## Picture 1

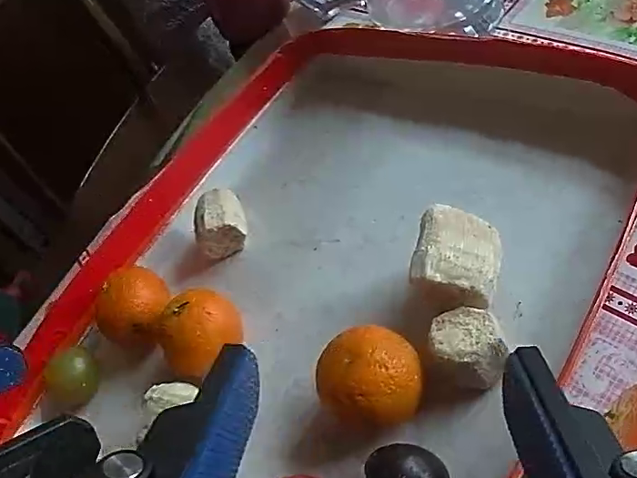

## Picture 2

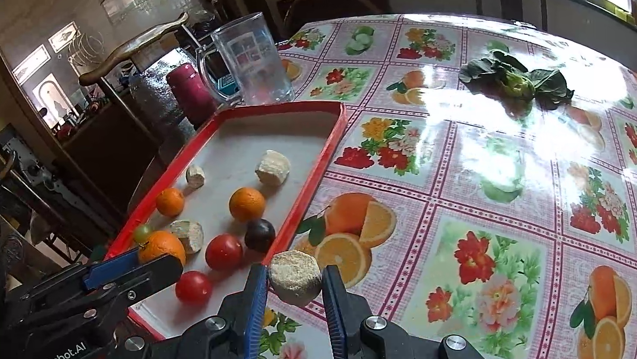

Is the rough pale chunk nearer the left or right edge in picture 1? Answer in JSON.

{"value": "left"}

